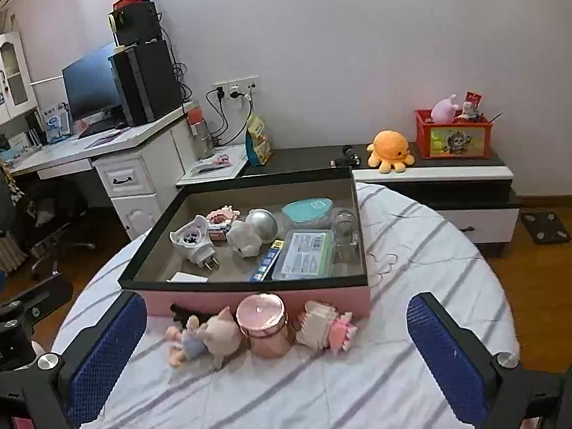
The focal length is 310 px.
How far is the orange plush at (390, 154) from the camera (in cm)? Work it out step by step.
True size ~ 14.9 cm
Edge pixels: (389, 130), (391, 168)
Size in pixels = sqrt((391 - 389)**2 + (168 - 130)**2) = 38 px
Depth = focal length * true size / size in pixels = 310 * 14.9 / 38 = 121.6 cm
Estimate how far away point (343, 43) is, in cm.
124.0
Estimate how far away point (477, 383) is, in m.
0.06
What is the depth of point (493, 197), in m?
1.05
